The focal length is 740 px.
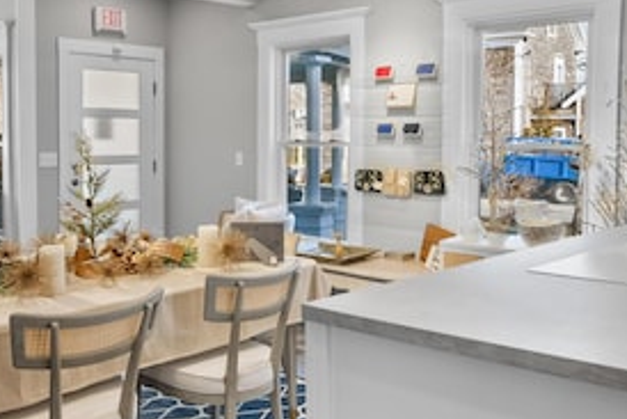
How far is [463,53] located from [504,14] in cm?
34

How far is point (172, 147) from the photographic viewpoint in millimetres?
6586

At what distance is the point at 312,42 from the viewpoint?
18.1 ft

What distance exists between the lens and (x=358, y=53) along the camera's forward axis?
204 inches

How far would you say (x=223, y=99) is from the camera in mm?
6147

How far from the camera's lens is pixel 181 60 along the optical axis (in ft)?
21.0

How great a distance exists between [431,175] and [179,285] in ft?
7.99

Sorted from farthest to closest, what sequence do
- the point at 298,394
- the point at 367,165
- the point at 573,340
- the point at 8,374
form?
the point at 367,165 > the point at 298,394 > the point at 8,374 > the point at 573,340

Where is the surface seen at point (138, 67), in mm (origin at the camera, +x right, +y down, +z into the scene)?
(-1545, -1252, 6325)

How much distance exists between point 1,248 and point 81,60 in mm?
3480

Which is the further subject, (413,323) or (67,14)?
(67,14)

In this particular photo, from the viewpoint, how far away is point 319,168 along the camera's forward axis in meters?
5.73

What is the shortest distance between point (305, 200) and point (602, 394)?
4.78 m

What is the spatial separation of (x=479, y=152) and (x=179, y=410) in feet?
8.00

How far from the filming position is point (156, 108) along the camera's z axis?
650 cm

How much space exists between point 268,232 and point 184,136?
342 centimetres

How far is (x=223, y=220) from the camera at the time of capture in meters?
3.60

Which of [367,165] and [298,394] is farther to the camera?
[367,165]

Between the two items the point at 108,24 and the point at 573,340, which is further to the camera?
the point at 108,24

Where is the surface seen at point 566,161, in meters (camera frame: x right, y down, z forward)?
(1.48, -0.30, 4.49)

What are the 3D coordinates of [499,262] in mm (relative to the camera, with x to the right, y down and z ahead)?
(473, 130, 1955)

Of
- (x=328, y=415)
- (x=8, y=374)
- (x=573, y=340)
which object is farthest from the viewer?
(x=8, y=374)

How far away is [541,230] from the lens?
4001mm
